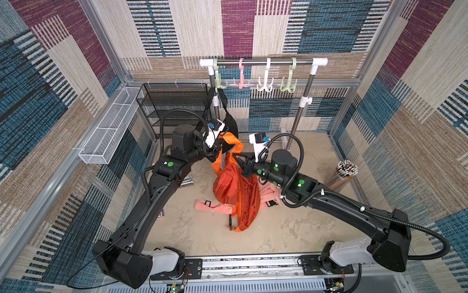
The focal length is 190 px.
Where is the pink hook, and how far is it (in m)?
(241, 85), 0.760 m
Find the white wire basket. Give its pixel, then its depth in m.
(124, 102), 0.907 m
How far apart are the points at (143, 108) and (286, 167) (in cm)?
94.5
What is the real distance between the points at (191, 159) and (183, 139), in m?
0.085
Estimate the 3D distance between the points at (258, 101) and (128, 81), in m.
0.688
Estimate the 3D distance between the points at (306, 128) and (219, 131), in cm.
83.8
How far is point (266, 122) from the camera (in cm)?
119.8
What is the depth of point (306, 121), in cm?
120.4
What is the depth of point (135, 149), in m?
1.048
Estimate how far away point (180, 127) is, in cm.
53.2
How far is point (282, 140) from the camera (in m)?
1.137
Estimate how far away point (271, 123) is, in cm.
121.0
